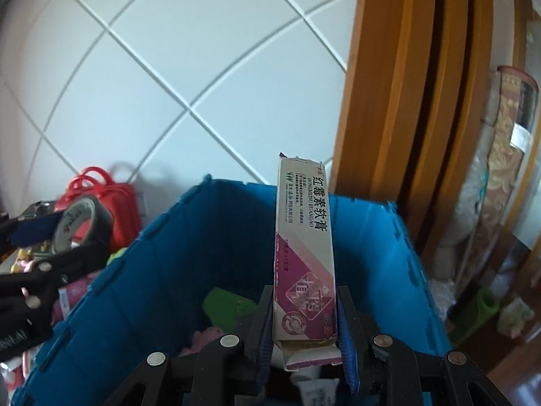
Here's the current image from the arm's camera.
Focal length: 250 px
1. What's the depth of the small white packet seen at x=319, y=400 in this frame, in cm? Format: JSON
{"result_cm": 35.3}
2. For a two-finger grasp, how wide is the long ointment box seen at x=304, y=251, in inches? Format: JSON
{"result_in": 1.1}
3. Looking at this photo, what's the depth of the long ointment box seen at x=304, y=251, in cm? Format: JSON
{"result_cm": 11.9}
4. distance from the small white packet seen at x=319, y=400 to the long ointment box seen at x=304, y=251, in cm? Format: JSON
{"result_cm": 37.0}
